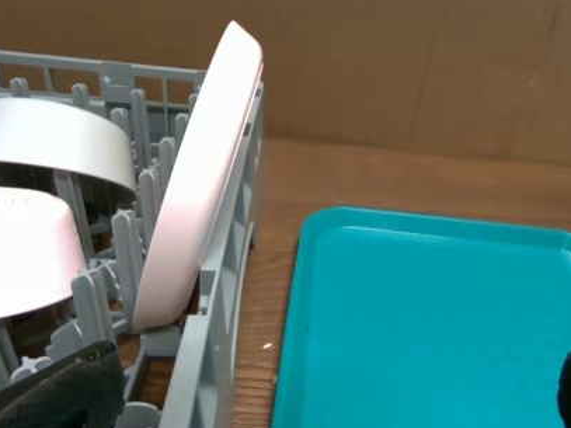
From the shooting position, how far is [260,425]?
26.3 centimetres

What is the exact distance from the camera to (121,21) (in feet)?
1.79

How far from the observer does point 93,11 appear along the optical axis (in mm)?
542

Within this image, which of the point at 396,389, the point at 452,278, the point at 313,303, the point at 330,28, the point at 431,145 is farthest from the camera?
the point at 431,145

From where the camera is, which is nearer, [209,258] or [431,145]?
[209,258]

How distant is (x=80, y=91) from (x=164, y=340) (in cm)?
30.8

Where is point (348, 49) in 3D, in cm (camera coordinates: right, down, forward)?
(7.7, -19.9, 54.3)

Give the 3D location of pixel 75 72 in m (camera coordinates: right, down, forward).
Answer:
(-0.229, -0.157, 0.531)

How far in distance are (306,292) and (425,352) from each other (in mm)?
98

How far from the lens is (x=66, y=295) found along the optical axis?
0.25 metres

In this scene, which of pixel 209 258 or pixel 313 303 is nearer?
pixel 209 258

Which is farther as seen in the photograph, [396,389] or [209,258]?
[396,389]

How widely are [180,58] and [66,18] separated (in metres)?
0.13

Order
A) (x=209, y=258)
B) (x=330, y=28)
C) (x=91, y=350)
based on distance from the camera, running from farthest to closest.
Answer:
(x=330, y=28)
(x=209, y=258)
(x=91, y=350)

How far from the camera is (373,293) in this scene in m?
0.36

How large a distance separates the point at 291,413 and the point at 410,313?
0.13 metres

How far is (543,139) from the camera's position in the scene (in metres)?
0.60

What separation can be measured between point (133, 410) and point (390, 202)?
33.4cm

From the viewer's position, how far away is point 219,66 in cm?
20.9

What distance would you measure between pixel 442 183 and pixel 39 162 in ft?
1.37

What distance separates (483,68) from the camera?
54.5 centimetres

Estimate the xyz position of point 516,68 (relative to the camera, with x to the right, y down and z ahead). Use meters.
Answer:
(0.294, -0.186, 0.543)

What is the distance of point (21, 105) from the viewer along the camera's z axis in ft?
1.00
